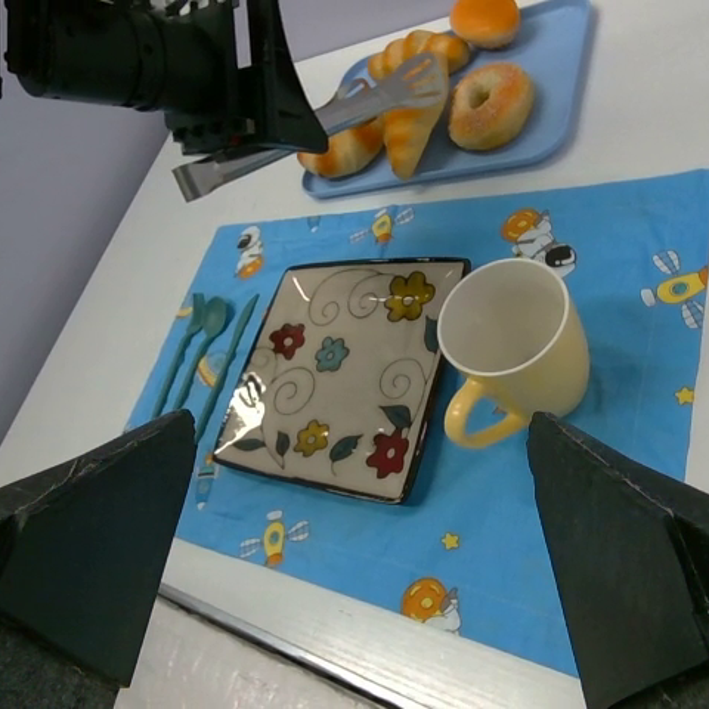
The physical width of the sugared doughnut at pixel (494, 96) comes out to 7.6 centimeters.
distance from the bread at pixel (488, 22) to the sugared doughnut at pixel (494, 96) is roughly 11.1 centimeters
